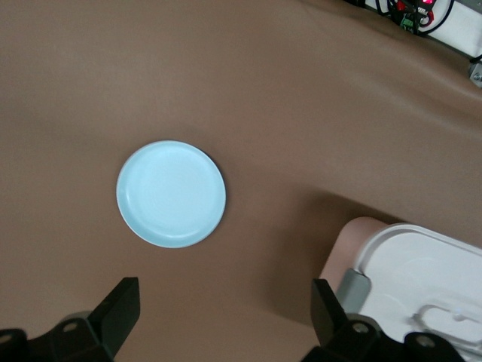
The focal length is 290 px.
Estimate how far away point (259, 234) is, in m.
0.534
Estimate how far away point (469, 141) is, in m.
0.516
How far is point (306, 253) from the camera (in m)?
0.543
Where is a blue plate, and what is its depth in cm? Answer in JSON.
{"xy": [171, 190], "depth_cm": 51.2}
